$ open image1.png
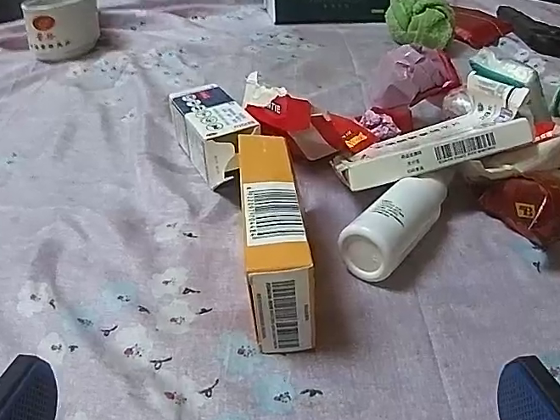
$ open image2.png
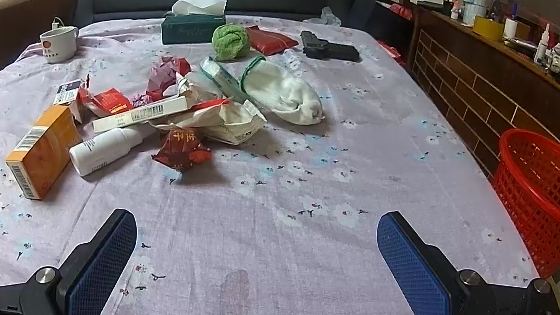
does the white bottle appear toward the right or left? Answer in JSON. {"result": "left"}
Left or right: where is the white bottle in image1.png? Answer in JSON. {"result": "right"}
